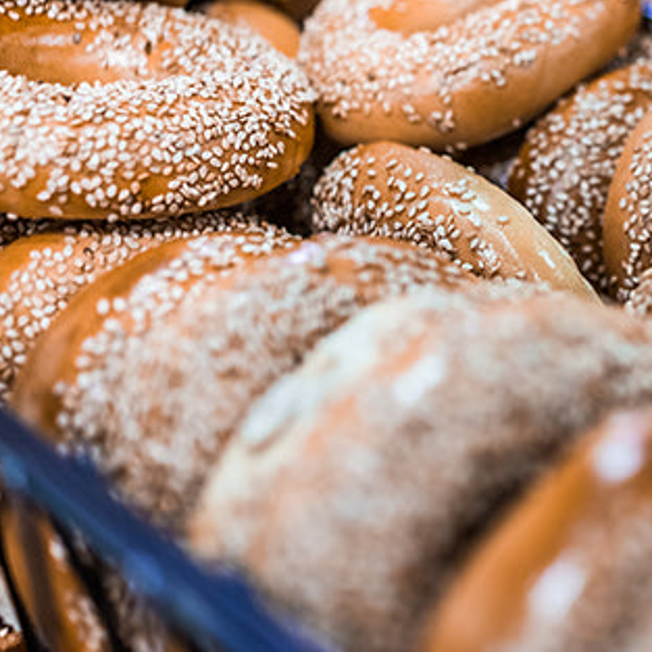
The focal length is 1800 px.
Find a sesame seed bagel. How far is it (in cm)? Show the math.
Location: (201, 348)
Opposite edges: (46, 432), (409, 244)
Size in pixels = sqrt((409 - 46)^2 + (432 - 244)^2) = 409 px
Physical size ≈ 10.1 cm
Depth = focal length * physical size / size in pixels = 1800 * 10.1 / 409 = 44.4 cm
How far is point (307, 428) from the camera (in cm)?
39.3
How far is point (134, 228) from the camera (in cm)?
53.5
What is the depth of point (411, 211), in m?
0.546
